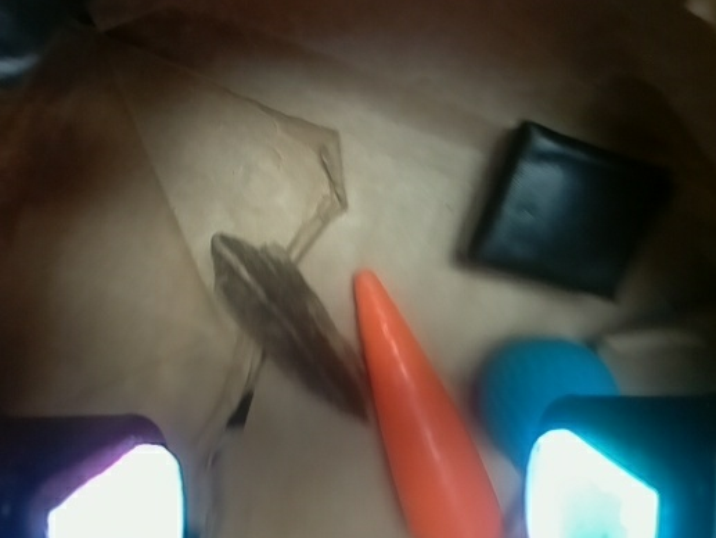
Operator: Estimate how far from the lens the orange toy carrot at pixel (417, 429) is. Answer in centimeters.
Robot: 14.1 cm.
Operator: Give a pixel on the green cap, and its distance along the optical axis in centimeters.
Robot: Green cap not found.
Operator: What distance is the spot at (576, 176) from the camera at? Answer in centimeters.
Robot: 13.6 cm.
